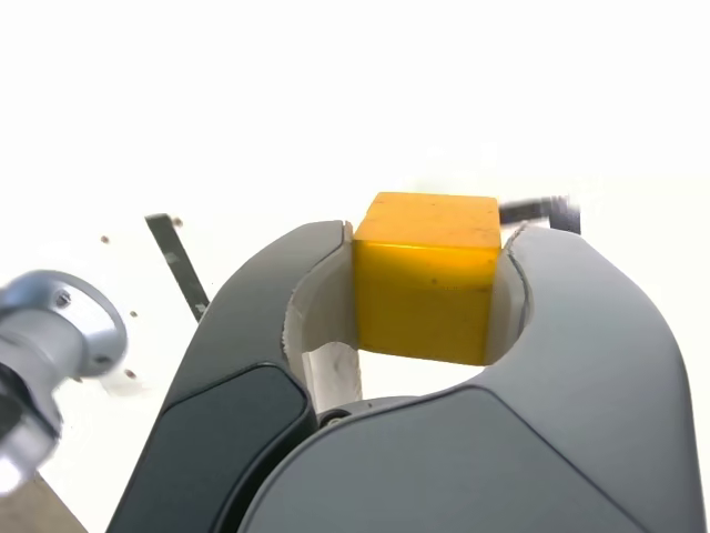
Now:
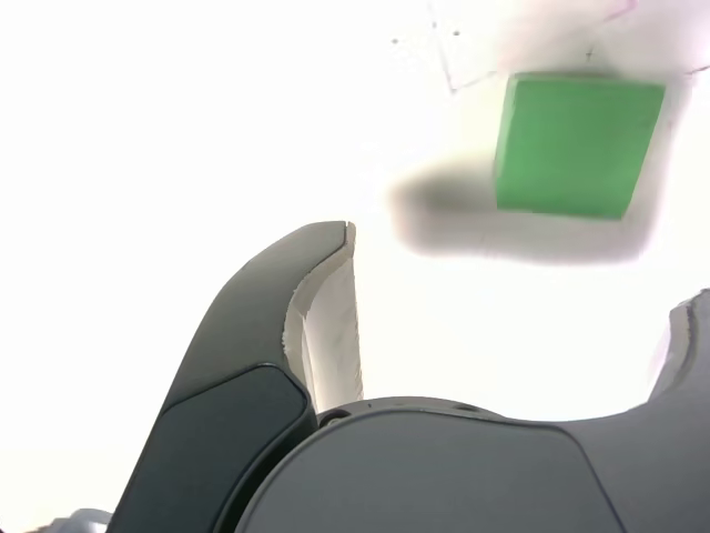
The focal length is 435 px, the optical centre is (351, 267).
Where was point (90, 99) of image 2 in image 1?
out of view
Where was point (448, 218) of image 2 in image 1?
out of view
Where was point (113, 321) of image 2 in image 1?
out of view
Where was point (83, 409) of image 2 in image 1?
[65, 112]
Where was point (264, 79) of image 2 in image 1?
out of view
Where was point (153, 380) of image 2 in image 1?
[170, 61]
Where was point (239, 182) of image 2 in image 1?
out of view
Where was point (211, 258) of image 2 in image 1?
out of view
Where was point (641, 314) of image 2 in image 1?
out of view
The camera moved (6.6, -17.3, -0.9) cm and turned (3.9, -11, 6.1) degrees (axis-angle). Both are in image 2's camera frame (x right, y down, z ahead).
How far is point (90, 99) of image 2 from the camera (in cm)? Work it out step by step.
Match in image 1: out of view, so can't triangulate
Estimated depth ≈ 21.0 cm
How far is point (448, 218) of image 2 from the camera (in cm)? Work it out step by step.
Match in image 1: out of view, so can't triangulate
Estimated depth ≈ 19.3 cm
